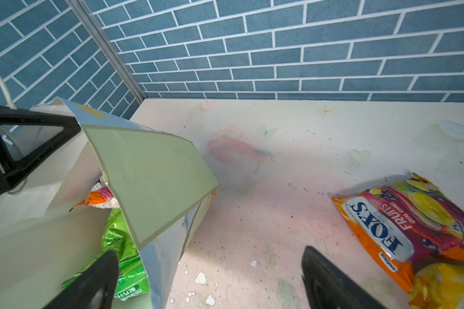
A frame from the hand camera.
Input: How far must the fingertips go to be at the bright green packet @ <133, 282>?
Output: ~18.6 centimeters
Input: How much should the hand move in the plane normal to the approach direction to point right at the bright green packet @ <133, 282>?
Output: left by 8.7 centimeters / down by 14.6 centimeters
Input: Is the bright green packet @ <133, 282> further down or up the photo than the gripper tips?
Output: down
